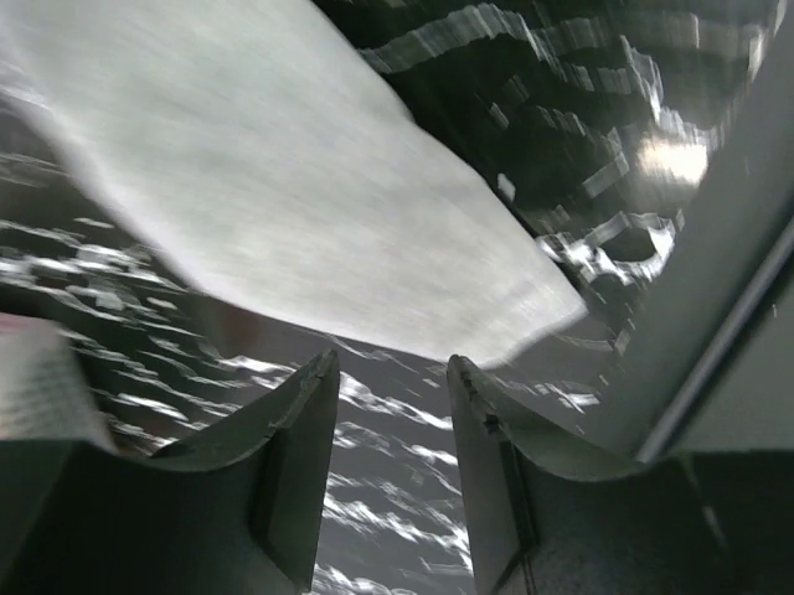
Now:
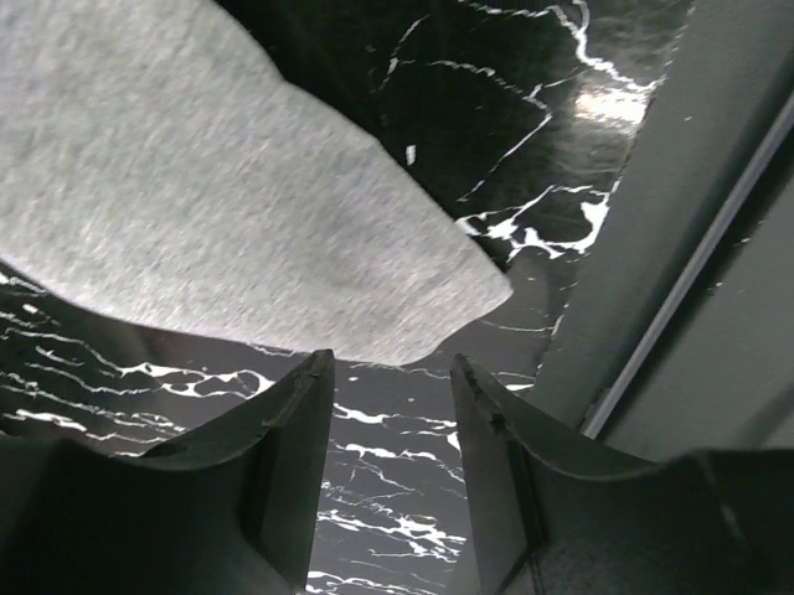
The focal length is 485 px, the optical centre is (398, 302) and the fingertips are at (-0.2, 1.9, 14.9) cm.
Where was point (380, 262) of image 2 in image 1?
[474, 274]
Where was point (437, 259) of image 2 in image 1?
[523, 276]
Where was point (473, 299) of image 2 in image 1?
[552, 313]
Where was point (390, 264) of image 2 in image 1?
[482, 277]
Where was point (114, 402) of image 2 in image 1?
[211, 392]
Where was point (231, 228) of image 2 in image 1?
[351, 237]
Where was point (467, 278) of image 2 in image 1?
[548, 294]
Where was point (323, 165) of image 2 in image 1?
[433, 191]
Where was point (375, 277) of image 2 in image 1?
[468, 287]
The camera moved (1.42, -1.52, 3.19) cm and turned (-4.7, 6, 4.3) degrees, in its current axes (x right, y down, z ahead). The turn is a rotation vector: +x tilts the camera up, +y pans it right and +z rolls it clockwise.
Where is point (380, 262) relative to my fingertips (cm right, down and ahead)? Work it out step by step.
In image 1: (474, 274)
Lens distortion: small
With the camera's turn undone = (474, 274) rotated by (4.7, -6, -4.3) degrees = (419, 231)
Disparity in x = 419 − 380 = 39 px
Pixels from centre = 419 − 398 = 21 px
Depth = (focal length × move right − pixels from centre × move ahead) ÷ disparity = (485 × 1.42 − 21 × 3.19) ÷ 39 = (688.7 − 66.99) ÷ 39 = 621.71 ÷ 39 = 15.9 cm
Right of the camera = (x − centre x) × depth ÷ focal length = (380 − 398) × 15.9 ÷ 485 = -0.6 cm
Down from the camera = (y − centre y) × depth ÷ focal length = (262 − 302) × 15.9 ÷ 485 = -1.3 cm
From the fingertips = (right, down, depth) − fingertips = (-0.6, -1.3, 15.9) − (-0.2, 1.9, 14.9) = (-0.4, -3.2, 1.0) cm
Would the fingertips close on that exact spot? no
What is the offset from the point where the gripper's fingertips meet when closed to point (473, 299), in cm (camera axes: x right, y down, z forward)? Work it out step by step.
In image 1: (552, 313)
Lens distortion: small
With the camera's turn undone = (552, 313) rotated by (4.7, -6, -4.3) degrees = (497, 264)
Disparity in y = 264 − 299 = -35 px
Pixels from centre = 264 − 302 = -38 px
Depth = (focal length × move down − pixels from centre × move ahead) ÷ disparity = (485 × (-1.52) − (-38) × 3.19) ÷ (-35) = (-737.2 − (-121.22)) ÷ (-35) = -615.98 ÷ (-35) = 17.6 cm
Right of the camera = (x − centre x) × depth ÷ focal length = (473 − 398) × 17.6 ÷ 485 = 2.7 cm
Down from the camera = (y − centre y) × depth ÷ focal length = (299 − 302) × 17.6 ÷ 485 = -0.1 cm
From the fingertips = (right, down, depth) − fingertips = (2.7, -0.1, 17.6) − (-0.2, 1.9, 14.9) = (2.9, -2.0, 2.7) cm
Would the fingertips close on that exact spot? no
